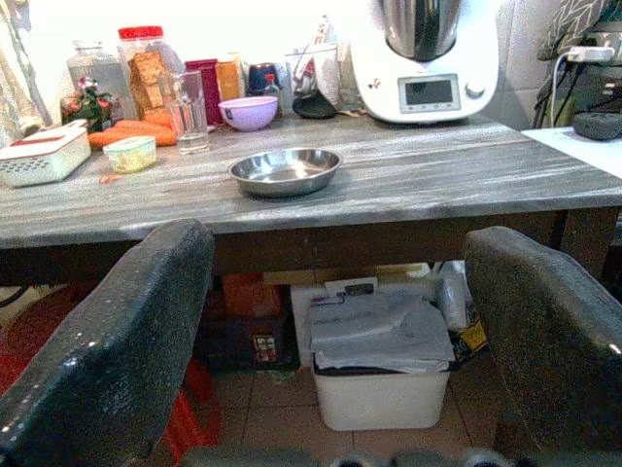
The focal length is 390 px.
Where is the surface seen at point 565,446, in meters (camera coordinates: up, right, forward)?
(-0.037, 0.043, 0.066)

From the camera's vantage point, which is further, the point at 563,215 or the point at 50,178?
the point at 50,178

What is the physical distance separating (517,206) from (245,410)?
890mm

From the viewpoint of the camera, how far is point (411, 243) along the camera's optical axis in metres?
0.467

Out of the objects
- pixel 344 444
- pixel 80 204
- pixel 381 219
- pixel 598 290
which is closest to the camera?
pixel 598 290

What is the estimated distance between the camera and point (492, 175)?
506 mm

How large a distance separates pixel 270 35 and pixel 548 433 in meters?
1.062

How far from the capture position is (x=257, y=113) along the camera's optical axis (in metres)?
0.856

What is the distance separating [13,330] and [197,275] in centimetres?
81.7

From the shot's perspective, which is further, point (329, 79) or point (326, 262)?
point (329, 79)

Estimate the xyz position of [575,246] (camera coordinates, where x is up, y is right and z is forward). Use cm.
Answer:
(-2.3, 32.1, 47.0)

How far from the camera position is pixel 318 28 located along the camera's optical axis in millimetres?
960

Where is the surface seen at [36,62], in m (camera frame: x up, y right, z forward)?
(0.435, -0.724, 1.033)

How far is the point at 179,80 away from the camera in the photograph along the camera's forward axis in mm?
690

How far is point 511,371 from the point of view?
0.080 meters

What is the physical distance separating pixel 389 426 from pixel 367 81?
31.48 inches

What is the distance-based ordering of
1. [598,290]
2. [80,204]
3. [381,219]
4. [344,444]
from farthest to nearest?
[344,444]
[80,204]
[381,219]
[598,290]

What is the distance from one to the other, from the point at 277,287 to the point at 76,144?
1.939 feet

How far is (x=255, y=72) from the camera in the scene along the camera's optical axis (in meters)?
0.960

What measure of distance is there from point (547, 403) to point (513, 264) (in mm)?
26

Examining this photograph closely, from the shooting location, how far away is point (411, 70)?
0.783 meters

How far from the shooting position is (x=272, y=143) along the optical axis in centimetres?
76.7

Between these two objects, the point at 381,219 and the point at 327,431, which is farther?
the point at 327,431
